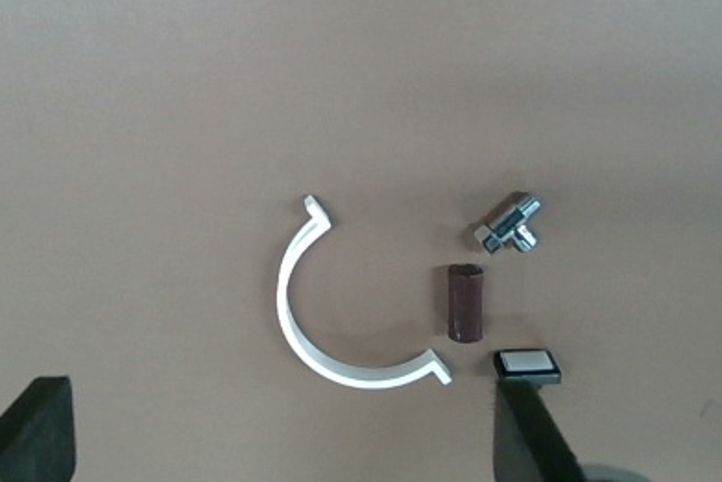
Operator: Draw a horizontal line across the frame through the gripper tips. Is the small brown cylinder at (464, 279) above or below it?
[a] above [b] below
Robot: a
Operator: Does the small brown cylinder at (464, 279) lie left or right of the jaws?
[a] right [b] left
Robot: a
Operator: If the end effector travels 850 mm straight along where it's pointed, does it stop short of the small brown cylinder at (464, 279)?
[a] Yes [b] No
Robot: b
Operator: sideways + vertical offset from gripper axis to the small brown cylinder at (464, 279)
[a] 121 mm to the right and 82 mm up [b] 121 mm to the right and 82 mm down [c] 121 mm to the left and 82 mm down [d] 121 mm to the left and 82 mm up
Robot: b
